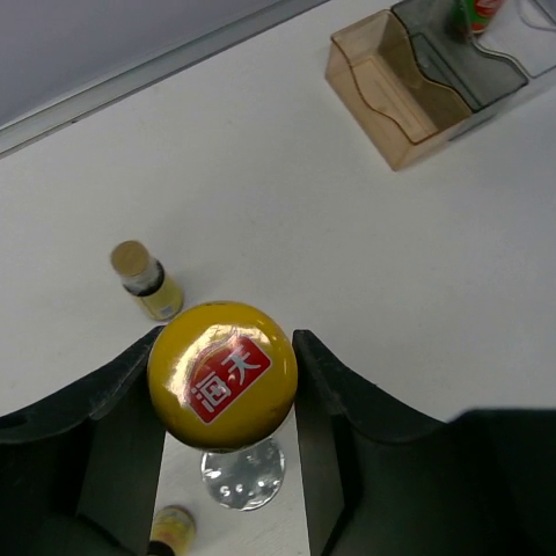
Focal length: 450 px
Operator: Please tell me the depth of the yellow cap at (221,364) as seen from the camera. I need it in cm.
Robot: About 10.0 cm.
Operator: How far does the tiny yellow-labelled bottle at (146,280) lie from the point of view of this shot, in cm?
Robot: About 35.7 cm.
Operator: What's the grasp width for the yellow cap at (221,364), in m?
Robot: About 0.034 m.
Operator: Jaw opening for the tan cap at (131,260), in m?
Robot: About 0.029 m.
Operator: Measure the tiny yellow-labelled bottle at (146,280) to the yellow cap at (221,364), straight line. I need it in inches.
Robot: About 10.6 in.
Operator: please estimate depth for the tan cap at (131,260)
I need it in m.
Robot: About 0.337 m.
